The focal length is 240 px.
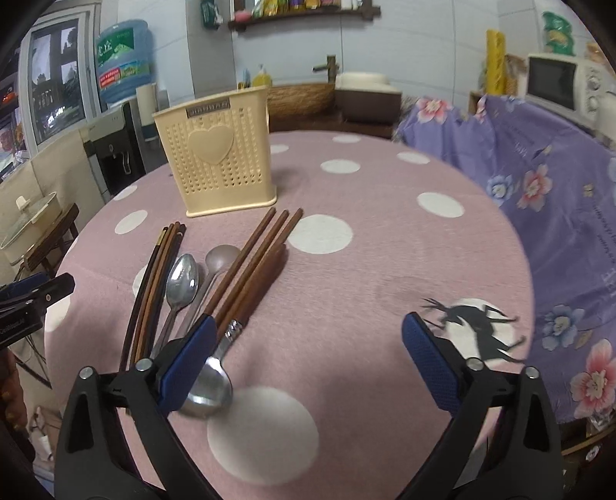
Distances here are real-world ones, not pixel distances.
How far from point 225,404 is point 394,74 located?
1.339 m

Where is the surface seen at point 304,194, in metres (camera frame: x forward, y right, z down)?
(0.331, -0.006, -0.076)

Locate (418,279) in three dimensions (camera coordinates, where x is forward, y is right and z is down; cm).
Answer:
(19.9, 10.0, 2.9)

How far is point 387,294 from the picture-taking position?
0.622 feet

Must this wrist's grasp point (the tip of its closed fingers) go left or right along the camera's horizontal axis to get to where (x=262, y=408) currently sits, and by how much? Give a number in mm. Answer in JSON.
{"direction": "left", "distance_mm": 30}

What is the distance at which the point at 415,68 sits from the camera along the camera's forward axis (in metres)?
0.844

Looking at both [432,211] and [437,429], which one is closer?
[437,429]

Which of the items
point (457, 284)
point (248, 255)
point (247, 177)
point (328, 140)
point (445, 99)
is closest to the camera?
point (457, 284)

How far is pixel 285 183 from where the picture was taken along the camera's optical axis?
0.361m

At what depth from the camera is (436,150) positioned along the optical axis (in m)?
0.649

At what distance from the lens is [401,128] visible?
69.4cm

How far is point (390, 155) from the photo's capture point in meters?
0.454

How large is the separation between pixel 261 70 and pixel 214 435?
1372 millimetres

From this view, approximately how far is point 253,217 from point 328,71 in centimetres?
102.1

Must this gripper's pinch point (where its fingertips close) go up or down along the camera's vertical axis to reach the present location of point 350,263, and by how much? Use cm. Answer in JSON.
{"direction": "up", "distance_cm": 2.2}

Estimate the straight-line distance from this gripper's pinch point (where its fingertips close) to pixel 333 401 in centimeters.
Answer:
6.2

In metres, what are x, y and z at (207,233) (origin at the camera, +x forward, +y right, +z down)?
(0.273, -0.124, -0.018)

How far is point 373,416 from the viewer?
0.116 meters

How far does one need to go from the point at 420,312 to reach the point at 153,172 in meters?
0.657

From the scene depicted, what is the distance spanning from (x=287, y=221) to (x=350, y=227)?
0.247 feet

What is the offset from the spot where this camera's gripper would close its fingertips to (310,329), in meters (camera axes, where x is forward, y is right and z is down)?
(0.041, 0.000, 0.024)

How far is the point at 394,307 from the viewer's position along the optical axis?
17.9 cm

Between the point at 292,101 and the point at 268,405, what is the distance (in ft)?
2.890

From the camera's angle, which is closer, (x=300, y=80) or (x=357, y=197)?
(x=357, y=197)

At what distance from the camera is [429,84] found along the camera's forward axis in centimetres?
88.3

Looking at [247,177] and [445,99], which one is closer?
[247,177]

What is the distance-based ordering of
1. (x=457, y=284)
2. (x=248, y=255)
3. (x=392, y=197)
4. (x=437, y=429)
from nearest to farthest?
1. (x=437, y=429)
2. (x=457, y=284)
3. (x=248, y=255)
4. (x=392, y=197)
